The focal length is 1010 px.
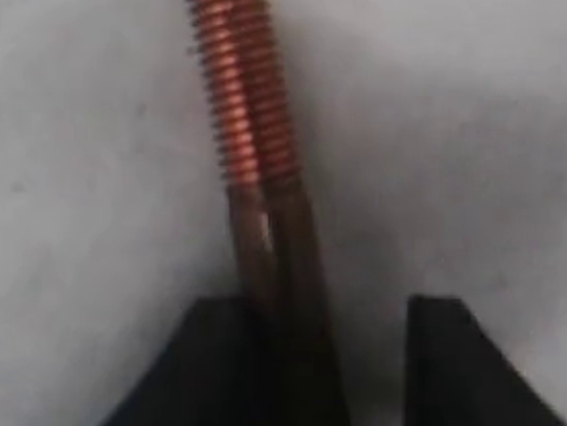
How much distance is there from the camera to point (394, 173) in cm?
12.4

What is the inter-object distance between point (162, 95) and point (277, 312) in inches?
1.10

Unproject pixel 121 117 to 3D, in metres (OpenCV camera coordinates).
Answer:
(-0.019, -0.011, 0.116)

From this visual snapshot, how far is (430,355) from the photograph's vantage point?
3.99 inches

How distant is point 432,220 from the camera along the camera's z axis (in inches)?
4.94

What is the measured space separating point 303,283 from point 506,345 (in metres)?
0.03

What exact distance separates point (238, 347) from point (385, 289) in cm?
2.6

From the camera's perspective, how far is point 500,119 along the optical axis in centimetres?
12.5

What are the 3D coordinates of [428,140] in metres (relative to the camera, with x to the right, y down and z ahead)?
(0.018, -0.009, 0.124)

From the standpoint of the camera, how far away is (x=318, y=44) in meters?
0.12

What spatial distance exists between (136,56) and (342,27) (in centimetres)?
2.5

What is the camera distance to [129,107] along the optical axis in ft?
0.38

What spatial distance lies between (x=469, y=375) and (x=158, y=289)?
0.132ft

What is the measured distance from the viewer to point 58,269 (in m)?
0.12

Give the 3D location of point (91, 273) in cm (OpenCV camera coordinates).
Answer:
(-2.2, 0.7, 11.9)

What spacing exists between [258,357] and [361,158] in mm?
26

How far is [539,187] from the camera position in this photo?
12.8 cm

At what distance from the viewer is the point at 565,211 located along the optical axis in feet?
0.42
